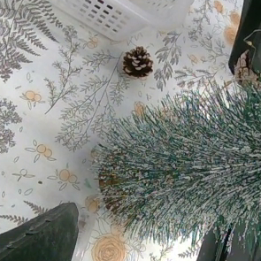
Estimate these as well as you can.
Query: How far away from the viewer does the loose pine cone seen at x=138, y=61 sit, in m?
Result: 0.423 metres, roughly.
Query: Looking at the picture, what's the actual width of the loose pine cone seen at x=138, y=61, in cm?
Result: Maybe 3.7 centimetres.
